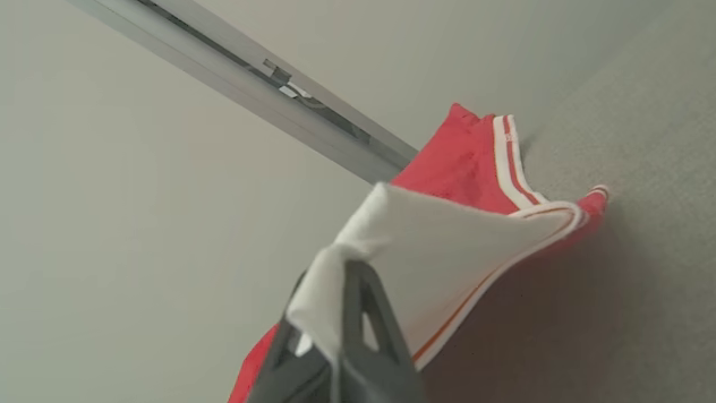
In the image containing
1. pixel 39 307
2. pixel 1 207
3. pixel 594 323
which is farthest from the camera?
pixel 39 307

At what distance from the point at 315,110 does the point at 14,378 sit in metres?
0.860

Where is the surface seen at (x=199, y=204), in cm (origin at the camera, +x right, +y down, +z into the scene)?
(-21.6, 0.5, 75.9)

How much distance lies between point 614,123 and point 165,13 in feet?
1.621

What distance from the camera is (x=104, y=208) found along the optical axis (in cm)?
77.1

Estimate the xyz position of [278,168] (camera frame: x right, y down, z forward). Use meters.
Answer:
(-0.103, -0.042, 0.714)

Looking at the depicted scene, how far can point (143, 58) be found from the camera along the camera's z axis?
0.624 m

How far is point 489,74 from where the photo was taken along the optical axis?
24.53 inches

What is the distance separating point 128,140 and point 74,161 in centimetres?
8.9

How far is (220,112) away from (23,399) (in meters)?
0.843

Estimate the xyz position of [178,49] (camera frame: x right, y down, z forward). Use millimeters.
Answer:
(-201, -169, 613)

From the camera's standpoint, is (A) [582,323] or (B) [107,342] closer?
(A) [582,323]

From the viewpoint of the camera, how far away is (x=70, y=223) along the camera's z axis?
0.790m

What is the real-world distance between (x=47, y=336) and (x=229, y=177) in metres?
0.528

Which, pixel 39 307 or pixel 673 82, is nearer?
pixel 673 82

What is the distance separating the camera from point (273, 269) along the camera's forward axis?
836 millimetres

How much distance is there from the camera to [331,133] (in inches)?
26.70

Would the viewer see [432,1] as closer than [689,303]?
No

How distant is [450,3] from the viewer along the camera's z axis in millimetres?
573

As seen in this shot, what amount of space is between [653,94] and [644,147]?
0.036 m

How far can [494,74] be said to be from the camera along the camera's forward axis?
2.043ft

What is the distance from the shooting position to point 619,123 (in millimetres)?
286

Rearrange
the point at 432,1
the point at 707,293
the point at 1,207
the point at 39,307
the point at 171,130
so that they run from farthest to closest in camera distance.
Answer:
the point at 39,307 > the point at 1,207 > the point at 171,130 > the point at 432,1 > the point at 707,293
